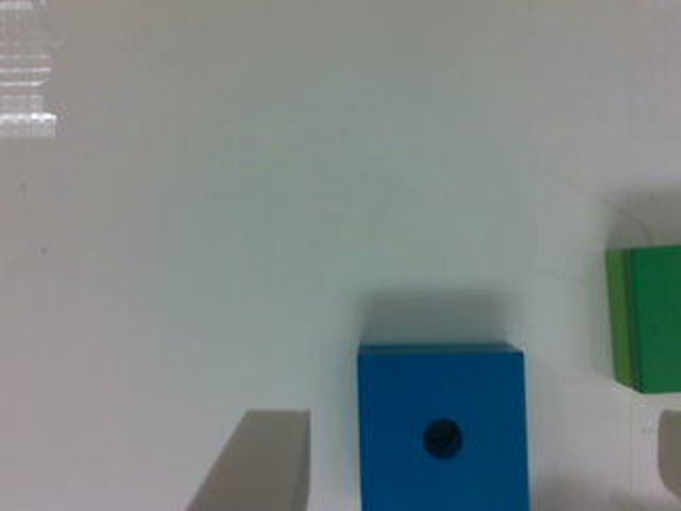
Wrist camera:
[request] Find the depth of the point at (x=369, y=452). In mm, please. No need to be exact. Return JSON.
[reply] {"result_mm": 273}
[request] I want to know how far the point at (x=494, y=111) is from the camera. In mm, please. No need to be exact. Return JSON.
[reply] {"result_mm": 296}
[request] I'd like the distance from the camera to the blue block at (x=441, y=424). In mm, please. No need to be exact. Return JSON.
[reply] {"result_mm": 289}
[request] Where along the depth axis is the point at (x=222, y=24), counting from the camera? In mm, please. No need to be exact. Return JSON.
[reply] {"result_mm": 300}
[request] Need depth of the point at (x=626, y=224) from the camera. In mm, please. No need to be exact. Return JSON.
[reply] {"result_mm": 295}
[request] Is the separation between the point at (x=158, y=105) and the camera under 700 millimeters? Return JSON.
[reply] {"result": true}
[request] Guess how far the point at (x=490, y=305) is from the lens. In mm, please. No need to be exact. Return JSON.
[reply] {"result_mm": 297}
